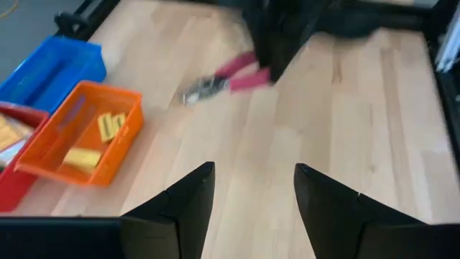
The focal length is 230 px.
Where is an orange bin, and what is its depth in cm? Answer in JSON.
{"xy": [95, 99], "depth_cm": 39.5}
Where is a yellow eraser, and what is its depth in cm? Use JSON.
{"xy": [108, 132], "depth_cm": 37.8}
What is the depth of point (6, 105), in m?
0.351
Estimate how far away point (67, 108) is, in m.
0.357
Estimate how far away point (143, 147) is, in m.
0.378
